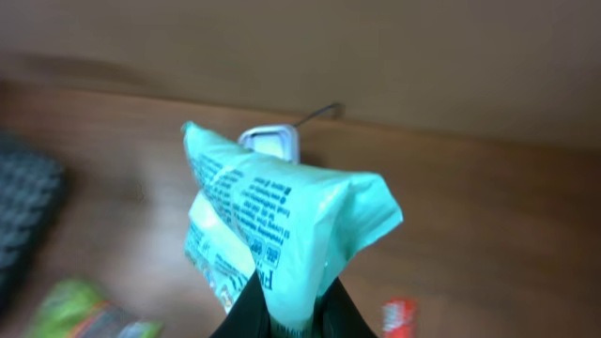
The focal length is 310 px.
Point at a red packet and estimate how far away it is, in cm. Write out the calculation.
Location: (399, 308)
Edge pixels: (384, 317), (413, 317)
Span in pixels = 413 - 384 = 29 px
Actual span ≈ 4.2 cm
Depth = focal length × actual span / span in pixels = 310 × 4.2 / 29 = 44.9 cm
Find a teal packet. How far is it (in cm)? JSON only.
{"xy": [307, 212], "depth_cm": 7.0}
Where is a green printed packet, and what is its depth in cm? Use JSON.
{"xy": [76, 314], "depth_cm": 47.2}
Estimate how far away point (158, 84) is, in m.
0.628
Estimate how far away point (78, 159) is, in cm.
63.9
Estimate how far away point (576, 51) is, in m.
0.357
